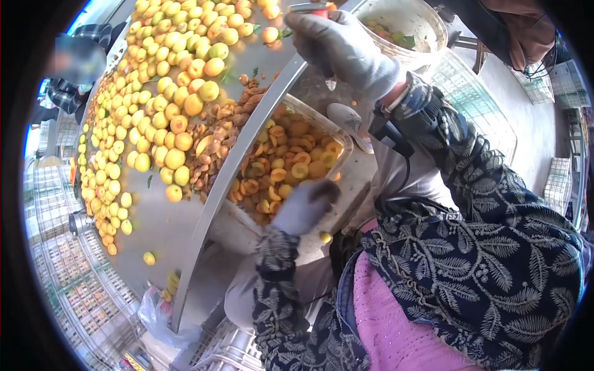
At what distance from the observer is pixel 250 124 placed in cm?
29.0

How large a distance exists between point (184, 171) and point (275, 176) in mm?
231

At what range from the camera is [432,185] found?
0.311 meters

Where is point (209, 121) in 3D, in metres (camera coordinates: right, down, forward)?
(-0.209, -0.132, 0.328)

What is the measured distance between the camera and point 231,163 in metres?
0.296

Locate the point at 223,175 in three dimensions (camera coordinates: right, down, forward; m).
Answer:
(-0.151, -0.020, 0.298)

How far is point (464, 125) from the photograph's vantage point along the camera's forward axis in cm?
17.8

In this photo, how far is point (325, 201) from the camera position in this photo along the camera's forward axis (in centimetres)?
31.1

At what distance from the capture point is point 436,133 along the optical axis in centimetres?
19.5

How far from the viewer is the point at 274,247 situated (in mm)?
268

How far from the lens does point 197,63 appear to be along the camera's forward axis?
0.941ft

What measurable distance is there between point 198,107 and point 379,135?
351 mm

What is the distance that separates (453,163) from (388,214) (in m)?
0.170

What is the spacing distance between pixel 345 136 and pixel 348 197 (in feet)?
1.114

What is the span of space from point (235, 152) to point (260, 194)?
0.258m

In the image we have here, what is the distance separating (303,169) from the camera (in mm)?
471

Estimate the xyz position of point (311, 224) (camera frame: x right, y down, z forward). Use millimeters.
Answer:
(-2, 58, 291)
